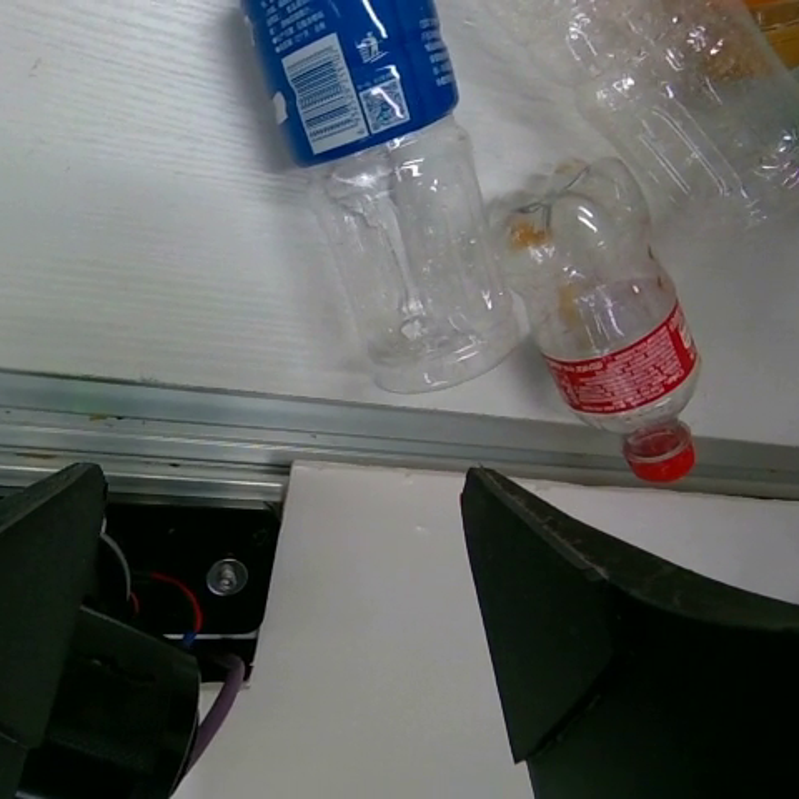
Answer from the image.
Compared with the fingertips, the red-labelled bottle located at (x=610, y=332) sits off to the side by 13.0 centimetres right.
In the gripper's forward direction, the gap from the tips to the red cap located at (x=658, y=453) measures 10.2 centimetres.
To be level with the blue-labelled bottle located at (x=358, y=70), the gripper must still advance 12.9 centimetres.
The lateral shift required before the jaws line up with the blue-labelled bottle located at (x=358, y=70) is 2.2 centimetres right.
For the fingertips to be even with the red-labelled bottle located at (x=610, y=332), the arm must advance 11.2 centimetres.
Relative to the jaws, the side-to-side position of the red cap located at (x=658, y=453) is 17.7 centimetres right.
